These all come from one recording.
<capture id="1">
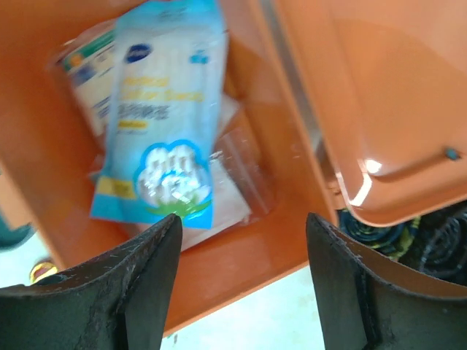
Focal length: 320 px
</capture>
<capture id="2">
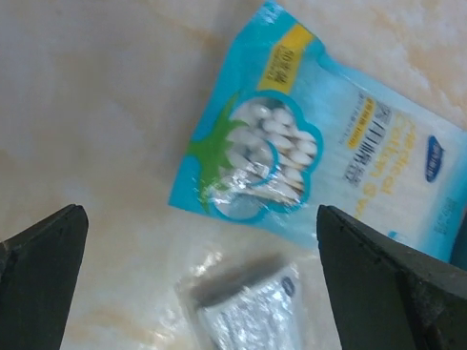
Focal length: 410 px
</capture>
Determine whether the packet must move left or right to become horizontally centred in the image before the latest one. right
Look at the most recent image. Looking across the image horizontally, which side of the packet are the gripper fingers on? left
